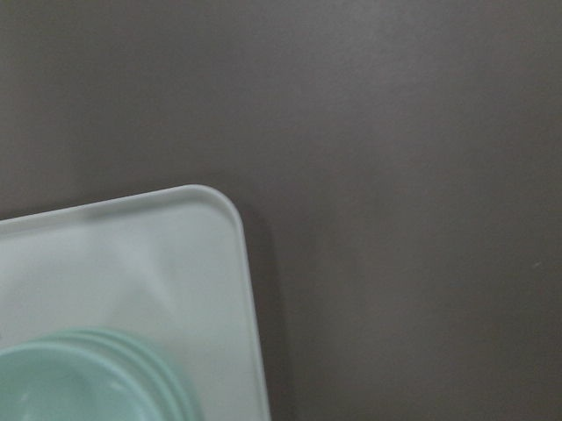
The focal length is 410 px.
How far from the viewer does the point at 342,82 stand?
275 mm

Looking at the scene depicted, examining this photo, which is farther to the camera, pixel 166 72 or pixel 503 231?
pixel 166 72

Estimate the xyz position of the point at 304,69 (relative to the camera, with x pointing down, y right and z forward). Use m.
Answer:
(-0.096, 0.015, 0.278)

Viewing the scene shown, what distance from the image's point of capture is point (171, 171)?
28.3 centimetres

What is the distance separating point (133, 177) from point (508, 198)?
9.86 inches

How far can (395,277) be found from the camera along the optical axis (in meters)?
0.262

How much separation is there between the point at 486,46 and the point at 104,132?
0.268m

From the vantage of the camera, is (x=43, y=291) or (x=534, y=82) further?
(x=43, y=291)

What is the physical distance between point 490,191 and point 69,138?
0.956 ft

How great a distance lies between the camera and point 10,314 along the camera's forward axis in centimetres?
28.8

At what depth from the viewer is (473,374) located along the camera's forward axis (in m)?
0.253

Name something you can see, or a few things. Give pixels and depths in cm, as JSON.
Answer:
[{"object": "green bowls", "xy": [79, 377], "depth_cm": 25.7}]

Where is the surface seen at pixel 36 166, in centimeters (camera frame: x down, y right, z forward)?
(-3.1, -17.9, 29.5)

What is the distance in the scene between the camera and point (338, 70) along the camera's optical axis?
0.904 ft

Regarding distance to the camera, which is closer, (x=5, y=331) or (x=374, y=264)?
(x=374, y=264)

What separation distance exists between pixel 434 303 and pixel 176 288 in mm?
169

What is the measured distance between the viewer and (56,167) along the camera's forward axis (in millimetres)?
293

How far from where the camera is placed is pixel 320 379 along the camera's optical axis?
0.263m
